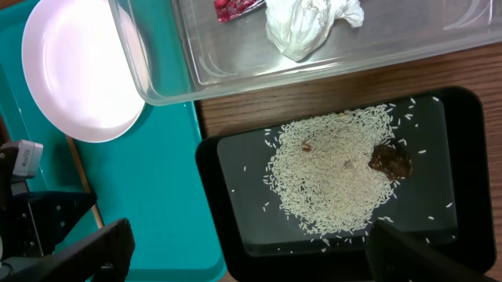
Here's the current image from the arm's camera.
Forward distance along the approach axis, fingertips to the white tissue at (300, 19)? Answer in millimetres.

Around 167 millimetres.

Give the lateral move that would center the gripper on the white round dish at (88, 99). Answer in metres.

0.220 metres left.

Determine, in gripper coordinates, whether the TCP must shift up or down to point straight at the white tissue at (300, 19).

Up.

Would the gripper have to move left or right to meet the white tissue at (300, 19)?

Right.

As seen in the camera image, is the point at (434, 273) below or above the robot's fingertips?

Below.

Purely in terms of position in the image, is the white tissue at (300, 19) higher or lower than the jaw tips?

Higher.

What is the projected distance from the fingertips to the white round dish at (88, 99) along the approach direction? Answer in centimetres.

Around 26.1 centimetres.

